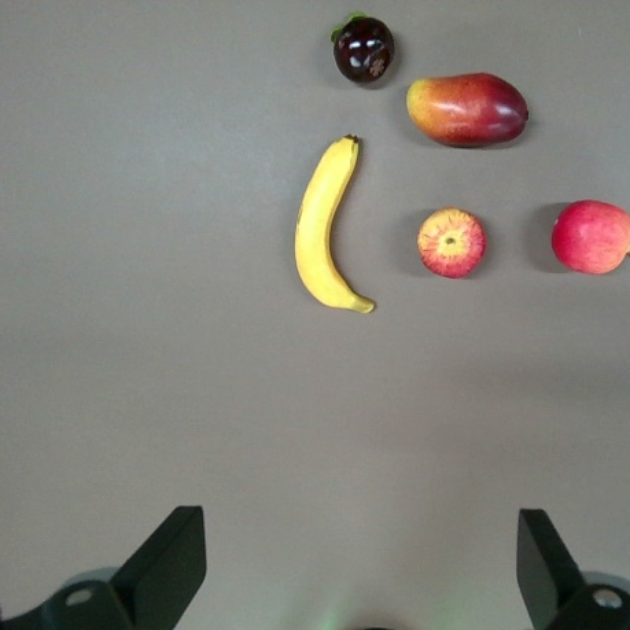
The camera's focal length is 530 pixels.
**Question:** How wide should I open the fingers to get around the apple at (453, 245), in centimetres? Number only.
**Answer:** 6.8

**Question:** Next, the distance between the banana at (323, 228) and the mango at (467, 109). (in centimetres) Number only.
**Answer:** 19.1

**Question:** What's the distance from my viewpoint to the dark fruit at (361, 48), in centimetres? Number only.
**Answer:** 51.7

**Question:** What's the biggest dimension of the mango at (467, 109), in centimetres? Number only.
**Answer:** 11.8

